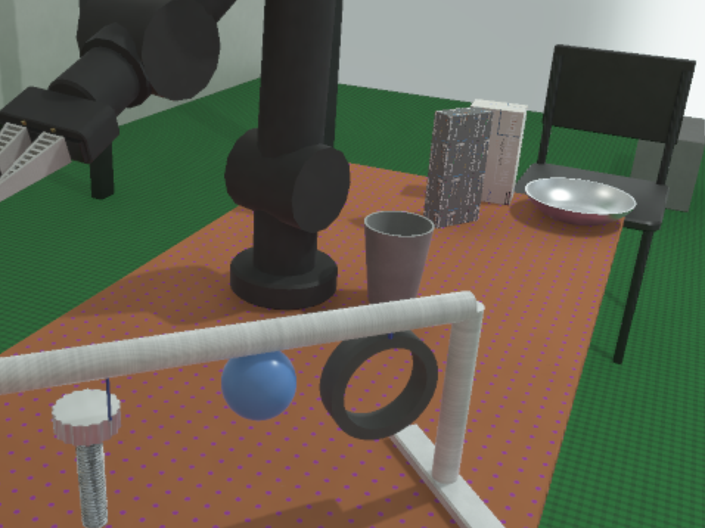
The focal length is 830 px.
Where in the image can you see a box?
(457, 165)

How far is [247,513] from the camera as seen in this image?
69.8cm

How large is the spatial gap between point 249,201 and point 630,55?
1.931 m

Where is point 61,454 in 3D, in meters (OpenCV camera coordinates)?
(-0.268, 0.175, 0.749)

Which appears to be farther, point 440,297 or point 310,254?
point 310,254

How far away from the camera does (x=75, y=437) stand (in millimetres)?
572

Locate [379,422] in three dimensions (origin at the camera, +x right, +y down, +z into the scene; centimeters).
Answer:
(2.3, 13.4, 69.9)

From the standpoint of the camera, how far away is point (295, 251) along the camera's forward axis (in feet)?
3.415

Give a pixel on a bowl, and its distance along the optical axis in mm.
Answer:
[580,201], 1478 mm

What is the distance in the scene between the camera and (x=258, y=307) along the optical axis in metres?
1.043

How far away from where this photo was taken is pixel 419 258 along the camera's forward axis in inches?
40.65

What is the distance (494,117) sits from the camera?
1410 millimetres

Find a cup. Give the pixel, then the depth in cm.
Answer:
(396, 254), 101.8 cm

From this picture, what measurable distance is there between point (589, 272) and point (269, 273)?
0.479 metres

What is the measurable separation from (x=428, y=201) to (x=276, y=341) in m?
0.780

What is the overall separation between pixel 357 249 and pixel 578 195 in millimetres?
477

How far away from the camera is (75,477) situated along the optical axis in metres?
0.723

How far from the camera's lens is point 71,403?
593 mm

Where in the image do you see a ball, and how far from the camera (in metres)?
(258, 385), 0.591 metres
